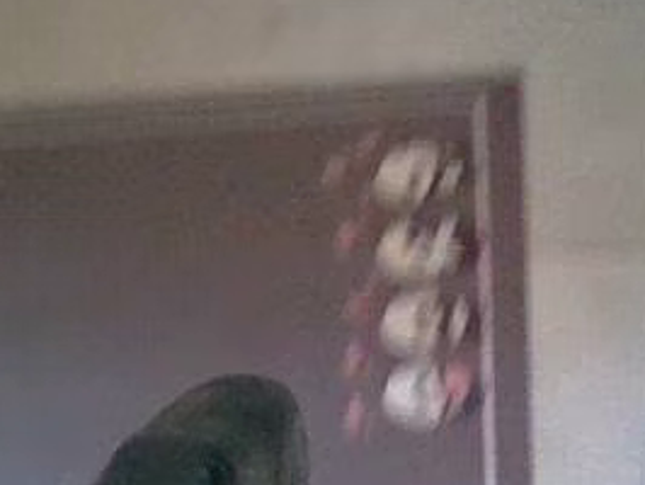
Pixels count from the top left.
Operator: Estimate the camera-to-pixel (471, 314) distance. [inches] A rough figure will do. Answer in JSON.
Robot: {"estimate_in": 26}
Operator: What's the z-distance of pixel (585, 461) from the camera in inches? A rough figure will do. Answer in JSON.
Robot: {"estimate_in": 25}
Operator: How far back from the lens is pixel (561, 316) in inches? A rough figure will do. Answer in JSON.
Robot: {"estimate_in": 25}
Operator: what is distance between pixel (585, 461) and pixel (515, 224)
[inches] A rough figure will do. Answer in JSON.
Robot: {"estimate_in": 7}
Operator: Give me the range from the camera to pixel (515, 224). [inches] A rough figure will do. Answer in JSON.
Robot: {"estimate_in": 26}
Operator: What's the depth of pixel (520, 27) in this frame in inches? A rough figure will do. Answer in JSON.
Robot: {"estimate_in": 26}
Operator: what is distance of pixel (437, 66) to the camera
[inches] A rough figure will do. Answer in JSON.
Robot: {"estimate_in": 27}
